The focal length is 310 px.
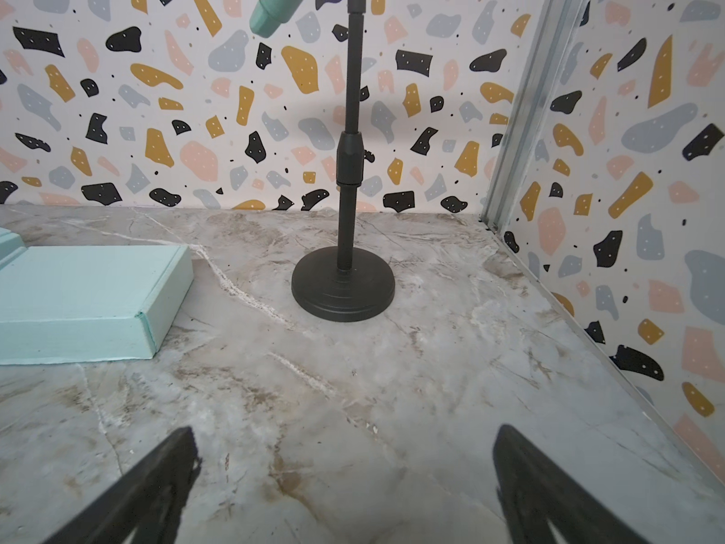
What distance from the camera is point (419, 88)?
0.458 m

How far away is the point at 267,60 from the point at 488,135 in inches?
13.90

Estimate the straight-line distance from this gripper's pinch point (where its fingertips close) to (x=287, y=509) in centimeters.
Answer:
11.7

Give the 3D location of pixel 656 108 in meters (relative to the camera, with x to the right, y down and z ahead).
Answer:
(0.295, -0.155, 0.325)

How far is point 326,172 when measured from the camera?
505 mm

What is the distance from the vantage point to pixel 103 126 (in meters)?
0.431

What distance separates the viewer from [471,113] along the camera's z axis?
484mm

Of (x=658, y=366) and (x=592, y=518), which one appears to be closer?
(x=592, y=518)

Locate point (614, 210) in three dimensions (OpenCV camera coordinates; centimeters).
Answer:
(28.3, -6.6, 36.3)

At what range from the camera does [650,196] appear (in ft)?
1.073

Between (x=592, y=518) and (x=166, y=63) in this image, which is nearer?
(x=592, y=518)

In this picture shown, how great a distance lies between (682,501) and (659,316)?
172 millimetres

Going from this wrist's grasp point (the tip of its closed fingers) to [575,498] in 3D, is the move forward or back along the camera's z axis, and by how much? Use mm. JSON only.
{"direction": "back", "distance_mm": 26}

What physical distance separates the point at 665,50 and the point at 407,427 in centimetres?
41.9

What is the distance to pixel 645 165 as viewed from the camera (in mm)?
333

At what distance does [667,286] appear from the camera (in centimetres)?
31.0

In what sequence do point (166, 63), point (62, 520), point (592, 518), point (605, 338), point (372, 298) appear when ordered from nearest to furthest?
point (592, 518) → point (62, 520) → point (372, 298) → point (605, 338) → point (166, 63)

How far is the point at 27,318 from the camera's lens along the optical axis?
0.214 metres

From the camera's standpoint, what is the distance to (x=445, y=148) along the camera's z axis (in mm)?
507

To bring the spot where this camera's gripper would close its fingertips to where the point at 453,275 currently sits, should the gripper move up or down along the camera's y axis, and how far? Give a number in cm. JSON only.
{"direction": "up", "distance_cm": 4.6}

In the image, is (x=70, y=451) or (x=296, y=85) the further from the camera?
(x=296, y=85)

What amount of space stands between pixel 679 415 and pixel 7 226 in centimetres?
78.5

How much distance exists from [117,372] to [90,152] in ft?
1.304

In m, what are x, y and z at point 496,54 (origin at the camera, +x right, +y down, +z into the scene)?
(0.191, -0.292, 0.448)

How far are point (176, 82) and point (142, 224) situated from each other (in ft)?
0.639

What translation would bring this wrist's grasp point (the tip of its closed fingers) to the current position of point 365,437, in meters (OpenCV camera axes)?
(0.008, 0.057, 0.117)

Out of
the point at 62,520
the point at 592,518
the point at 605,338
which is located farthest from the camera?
the point at 605,338
